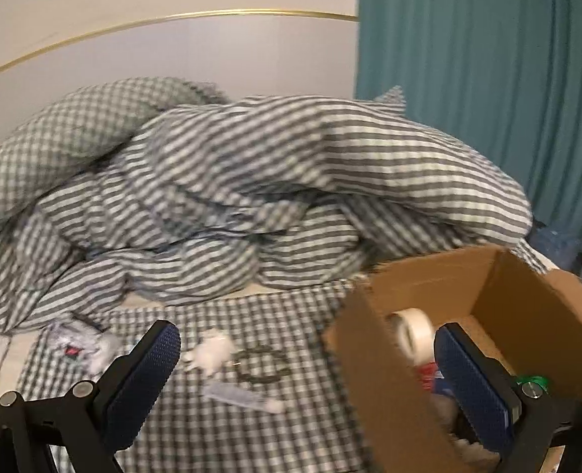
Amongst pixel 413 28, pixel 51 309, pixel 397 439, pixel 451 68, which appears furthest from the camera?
pixel 451 68

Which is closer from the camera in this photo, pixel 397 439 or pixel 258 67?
pixel 397 439

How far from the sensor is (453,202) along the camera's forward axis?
1.260 feet

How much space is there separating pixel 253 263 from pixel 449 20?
164.8 cm

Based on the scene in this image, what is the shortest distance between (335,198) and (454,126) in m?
1.53

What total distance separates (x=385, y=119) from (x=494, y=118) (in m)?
1.81

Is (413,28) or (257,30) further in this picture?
(413,28)

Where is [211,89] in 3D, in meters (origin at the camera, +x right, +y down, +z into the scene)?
(-0.169, -0.306, 0.584)

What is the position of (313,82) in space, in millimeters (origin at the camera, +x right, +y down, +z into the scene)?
(91, -670, 1229)

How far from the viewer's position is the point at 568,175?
5.025 feet

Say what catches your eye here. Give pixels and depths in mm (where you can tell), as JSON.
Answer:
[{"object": "box", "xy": [388, 395], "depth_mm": 261}, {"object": "heaped checked duvet", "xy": [218, 202], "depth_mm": 466}, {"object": "dark ring", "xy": [264, 363]}, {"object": "crumpled cloth", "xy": [76, 340], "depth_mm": 396}, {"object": "clear tube", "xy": [243, 397]}]

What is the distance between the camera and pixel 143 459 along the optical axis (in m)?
0.28

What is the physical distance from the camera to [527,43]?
1.31 metres

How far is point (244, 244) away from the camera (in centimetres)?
52.2

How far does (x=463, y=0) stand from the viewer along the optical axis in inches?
44.75

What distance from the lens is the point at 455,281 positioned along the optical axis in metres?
0.41

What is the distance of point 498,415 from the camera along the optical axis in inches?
2.30

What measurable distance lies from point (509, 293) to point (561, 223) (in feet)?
6.98
